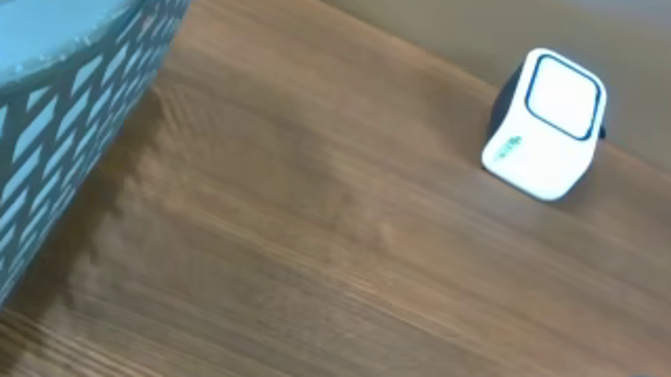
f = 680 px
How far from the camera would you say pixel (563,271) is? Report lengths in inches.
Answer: Approximately 24.4 in.
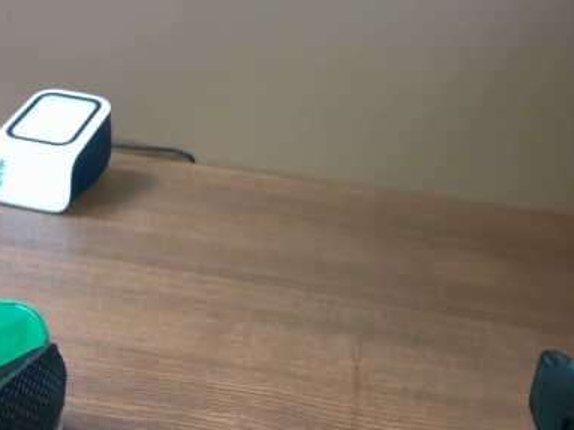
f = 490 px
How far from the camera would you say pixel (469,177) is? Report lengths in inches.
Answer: Approximately 24.6 in.
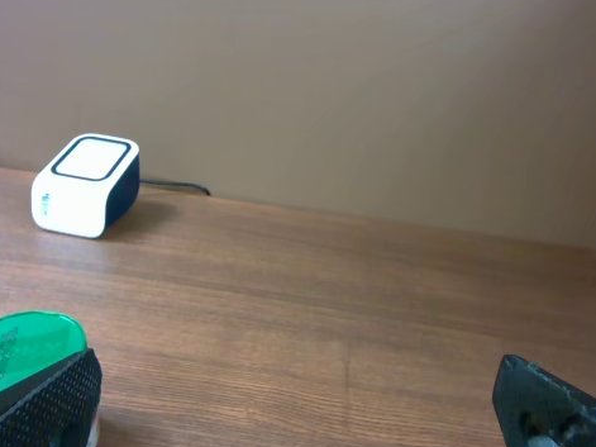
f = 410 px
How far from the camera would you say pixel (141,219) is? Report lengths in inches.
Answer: Approximately 20.9 in.
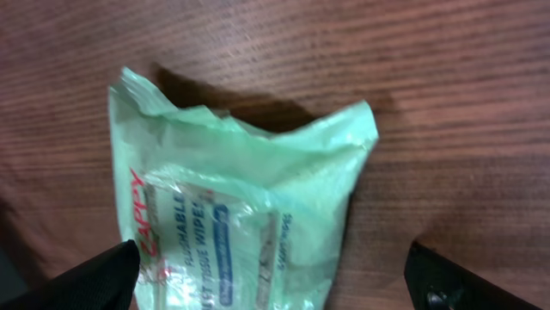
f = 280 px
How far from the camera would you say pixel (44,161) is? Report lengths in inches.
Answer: Approximately 5.5 in.
